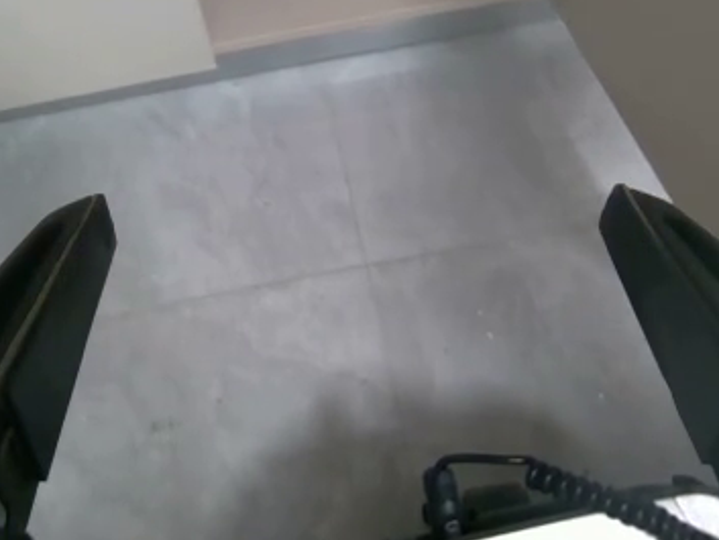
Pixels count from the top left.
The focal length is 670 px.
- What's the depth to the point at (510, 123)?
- About 75.4 centimeters.
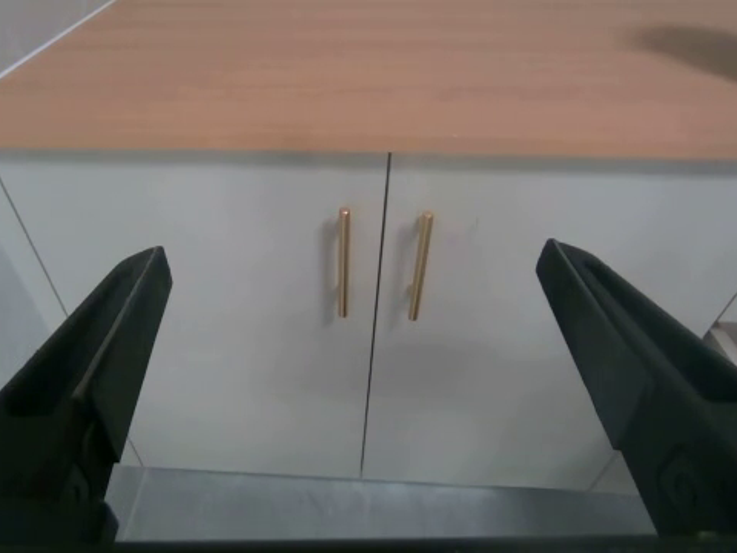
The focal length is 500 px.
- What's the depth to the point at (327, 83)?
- About 50.0 centimeters.
